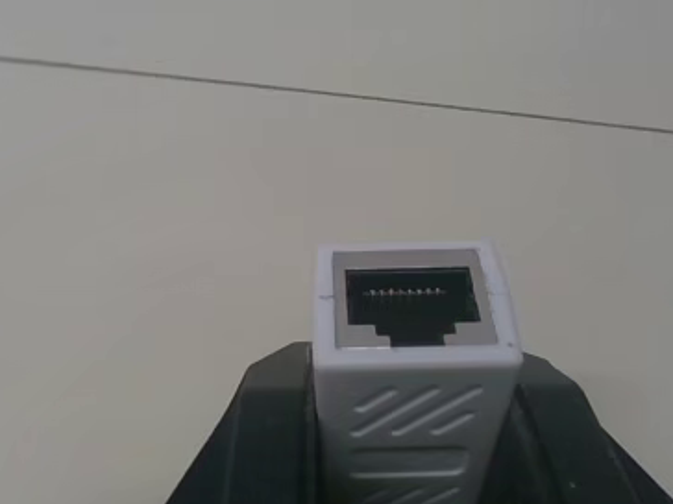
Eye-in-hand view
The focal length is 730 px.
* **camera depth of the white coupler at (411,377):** 7.1 centimeters
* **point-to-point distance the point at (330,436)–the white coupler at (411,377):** 1.2 centimeters
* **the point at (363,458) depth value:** 7.9 centimeters
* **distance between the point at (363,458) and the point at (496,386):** 1.7 centimeters
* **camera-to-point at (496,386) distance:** 7.3 centimeters
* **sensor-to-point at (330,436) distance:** 7.7 centimeters
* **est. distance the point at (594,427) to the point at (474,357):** 1.4 centimeters
